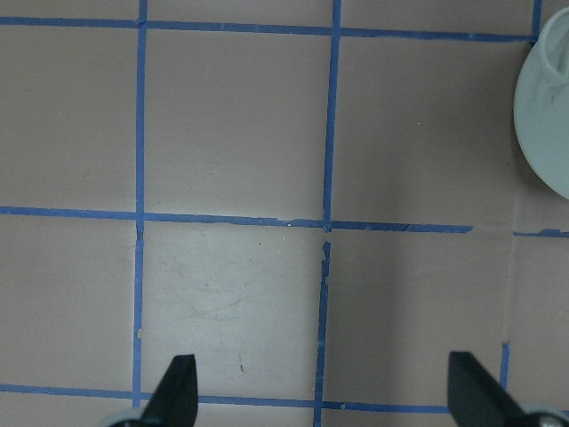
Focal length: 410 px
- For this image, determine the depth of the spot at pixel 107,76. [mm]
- about 514 mm
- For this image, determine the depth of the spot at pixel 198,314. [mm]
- about 536 mm
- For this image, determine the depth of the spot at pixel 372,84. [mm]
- about 510 mm
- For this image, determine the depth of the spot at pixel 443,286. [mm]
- about 529 mm
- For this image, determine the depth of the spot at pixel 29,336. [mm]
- about 541 mm
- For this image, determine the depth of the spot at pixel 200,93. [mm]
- about 514 mm
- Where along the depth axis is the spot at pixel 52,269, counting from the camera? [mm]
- about 534 mm
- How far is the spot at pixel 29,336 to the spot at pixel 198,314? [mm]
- about 226 mm
